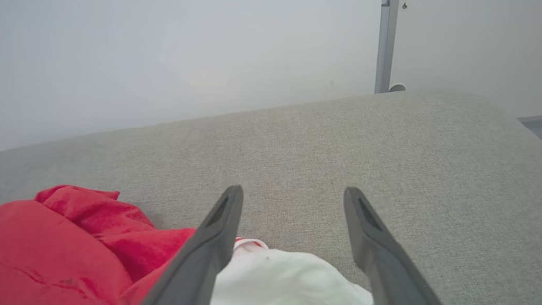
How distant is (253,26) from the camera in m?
0.513

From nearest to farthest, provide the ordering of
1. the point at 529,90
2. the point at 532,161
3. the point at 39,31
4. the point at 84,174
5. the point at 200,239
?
the point at 200,239
the point at 532,161
the point at 84,174
the point at 39,31
the point at 529,90

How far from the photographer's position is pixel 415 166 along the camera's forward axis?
286 millimetres

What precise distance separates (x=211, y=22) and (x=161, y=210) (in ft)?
1.258

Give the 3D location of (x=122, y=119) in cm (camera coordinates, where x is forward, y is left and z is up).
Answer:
(63.5, 35.2, 7.8)

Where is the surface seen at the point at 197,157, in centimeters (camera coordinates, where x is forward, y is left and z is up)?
(35.9, 9.8, -0.7)

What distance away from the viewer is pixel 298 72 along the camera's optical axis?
22.42 inches

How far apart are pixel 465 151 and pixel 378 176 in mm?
120

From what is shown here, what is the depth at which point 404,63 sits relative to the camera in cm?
61.7

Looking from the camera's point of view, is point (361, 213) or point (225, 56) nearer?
point (361, 213)

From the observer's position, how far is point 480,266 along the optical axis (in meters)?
0.198

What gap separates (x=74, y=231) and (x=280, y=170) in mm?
200

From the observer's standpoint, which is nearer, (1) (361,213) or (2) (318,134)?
(1) (361,213)

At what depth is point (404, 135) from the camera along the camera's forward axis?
0.330 meters

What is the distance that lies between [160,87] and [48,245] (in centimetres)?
44.5

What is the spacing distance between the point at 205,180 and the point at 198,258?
25.0 cm

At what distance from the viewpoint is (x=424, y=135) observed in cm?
32.4

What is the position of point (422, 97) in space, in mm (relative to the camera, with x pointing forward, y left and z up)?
(409, -252, 92)

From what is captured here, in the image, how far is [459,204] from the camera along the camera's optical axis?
24.1cm

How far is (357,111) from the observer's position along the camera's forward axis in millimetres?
393

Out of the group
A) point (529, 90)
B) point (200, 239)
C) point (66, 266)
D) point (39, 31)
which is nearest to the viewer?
point (200, 239)

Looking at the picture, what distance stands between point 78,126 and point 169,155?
0.425 meters

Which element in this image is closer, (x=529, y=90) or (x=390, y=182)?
(x=390, y=182)
